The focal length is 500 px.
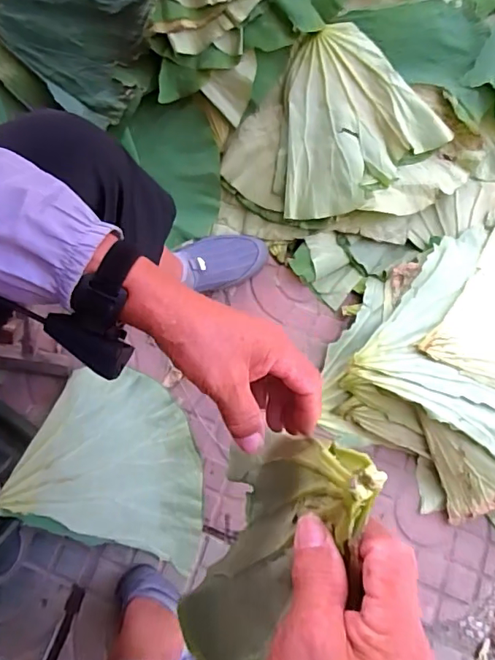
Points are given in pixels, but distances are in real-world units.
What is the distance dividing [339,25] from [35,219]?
80.5 centimetres

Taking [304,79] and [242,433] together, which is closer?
[242,433]

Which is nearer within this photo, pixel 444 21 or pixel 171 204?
pixel 171 204

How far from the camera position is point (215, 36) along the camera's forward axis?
0.85m

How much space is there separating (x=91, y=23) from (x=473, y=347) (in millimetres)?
882

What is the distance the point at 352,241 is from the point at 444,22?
0.45m

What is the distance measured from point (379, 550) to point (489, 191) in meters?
0.85

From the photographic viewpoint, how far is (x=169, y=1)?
83.0 centimetres

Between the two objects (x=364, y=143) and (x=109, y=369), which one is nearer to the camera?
(x=109, y=369)

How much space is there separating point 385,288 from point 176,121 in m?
0.50

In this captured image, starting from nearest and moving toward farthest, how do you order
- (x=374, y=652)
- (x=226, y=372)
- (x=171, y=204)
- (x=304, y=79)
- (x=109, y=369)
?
(x=374, y=652)
(x=226, y=372)
(x=109, y=369)
(x=171, y=204)
(x=304, y=79)

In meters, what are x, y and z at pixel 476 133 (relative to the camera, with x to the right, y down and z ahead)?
(0.402, -0.351, 0.905)

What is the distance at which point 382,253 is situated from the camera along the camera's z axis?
95.1 centimetres

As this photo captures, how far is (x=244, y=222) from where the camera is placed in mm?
951

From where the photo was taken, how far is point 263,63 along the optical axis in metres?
0.89

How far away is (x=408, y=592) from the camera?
277mm

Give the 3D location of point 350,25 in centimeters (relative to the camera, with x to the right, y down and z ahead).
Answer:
(19.1, -56.8, 90.5)

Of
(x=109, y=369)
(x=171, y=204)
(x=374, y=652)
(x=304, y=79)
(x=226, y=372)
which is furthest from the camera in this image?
(x=304, y=79)

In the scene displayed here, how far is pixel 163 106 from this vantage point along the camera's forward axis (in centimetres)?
89.7

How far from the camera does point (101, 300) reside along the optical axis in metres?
0.36

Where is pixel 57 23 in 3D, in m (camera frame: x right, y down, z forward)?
(-0.364, -0.589, 0.876)

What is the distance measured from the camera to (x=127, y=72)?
0.88 meters

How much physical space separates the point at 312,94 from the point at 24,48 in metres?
0.56
